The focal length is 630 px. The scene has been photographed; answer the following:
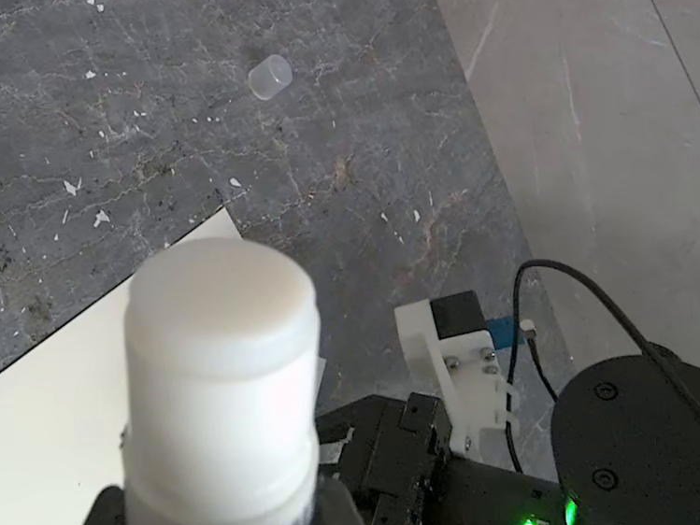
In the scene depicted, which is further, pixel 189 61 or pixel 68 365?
pixel 189 61

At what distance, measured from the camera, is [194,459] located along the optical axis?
6.9 centimetres

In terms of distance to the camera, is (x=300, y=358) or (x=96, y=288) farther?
(x=96, y=288)

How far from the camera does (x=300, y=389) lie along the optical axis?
0.073 meters

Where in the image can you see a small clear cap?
(267, 79)

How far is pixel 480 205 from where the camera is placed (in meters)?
0.681

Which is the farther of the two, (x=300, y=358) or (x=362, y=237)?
(x=362, y=237)

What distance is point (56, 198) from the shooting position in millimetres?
329

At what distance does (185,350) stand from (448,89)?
672 mm

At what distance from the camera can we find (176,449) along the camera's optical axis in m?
0.069

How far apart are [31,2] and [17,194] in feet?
0.398

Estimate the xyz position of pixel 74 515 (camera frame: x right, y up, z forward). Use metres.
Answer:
(-0.136, -0.115, 0.303)

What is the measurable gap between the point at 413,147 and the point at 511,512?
389mm

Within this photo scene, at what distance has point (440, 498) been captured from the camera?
0.289 metres

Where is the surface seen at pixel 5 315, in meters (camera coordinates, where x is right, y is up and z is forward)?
(-0.175, -0.026, 0.296)

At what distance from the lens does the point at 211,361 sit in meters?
0.066

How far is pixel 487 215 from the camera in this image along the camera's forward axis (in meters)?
0.682

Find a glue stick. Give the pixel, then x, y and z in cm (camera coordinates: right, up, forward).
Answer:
[221,336], at (-1.4, -0.7, 6.7)

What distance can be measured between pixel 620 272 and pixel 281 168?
42.8 cm
